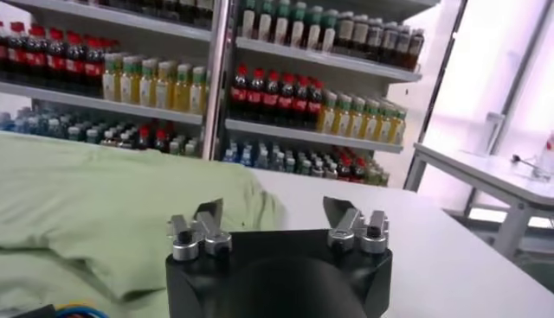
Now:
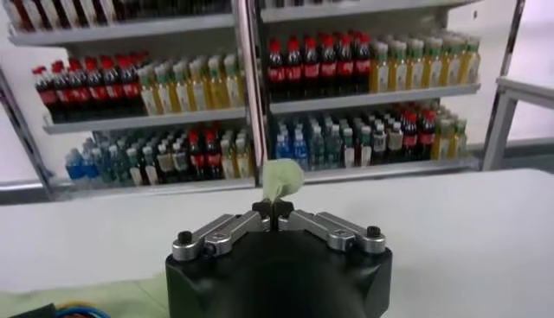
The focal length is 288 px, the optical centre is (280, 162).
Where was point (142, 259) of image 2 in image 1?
[82, 183]
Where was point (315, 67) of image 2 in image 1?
[273, 97]
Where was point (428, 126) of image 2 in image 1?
[358, 172]
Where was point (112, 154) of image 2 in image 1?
[51, 127]
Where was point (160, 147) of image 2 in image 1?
[107, 133]
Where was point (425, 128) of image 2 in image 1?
[356, 173]
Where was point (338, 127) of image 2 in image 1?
[283, 155]
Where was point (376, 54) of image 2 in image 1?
[327, 100]
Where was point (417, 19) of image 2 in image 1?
[364, 83]
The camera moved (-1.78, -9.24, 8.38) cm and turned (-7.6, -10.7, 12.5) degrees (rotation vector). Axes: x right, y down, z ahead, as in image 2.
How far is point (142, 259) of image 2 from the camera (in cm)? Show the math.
Match in image 1: (82, 183)
Lens distortion: small
With the camera's turn undone = (82, 183) rotated by (7.6, 10.7, -12.5) degrees = (158, 177)
Shift in y = 177 - 259 = -82 px
Pixels from centre = 177 - 162 = 15 px
Depth = (focal length * move down - pixels from centre * move ahead) / shift = (288 * (-9.24) - 15 * 8.38) / (-82) = (-2661.12 - 125.7) / (-82) = -2786.82 / (-82) = 34.0 cm
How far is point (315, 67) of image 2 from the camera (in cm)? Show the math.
Match in image 1: (273, 97)
Lens distortion: small
With the camera's turn undone = (273, 97) rotated by (7.6, 10.7, -12.5) degrees = (309, 52)
Shift in y = 52 - 67 = -15 px
Pixels from centre = 52 - 162 = -110 px
Depth = (focal length * move down - pixels from centre * move ahead) / shift = (288 * (-9.24) - (-110) * 8.38) / (-15) = (-2661.12 - (-921.8)) / (-15) = -1739.32 / (-15) = 116.0 cm
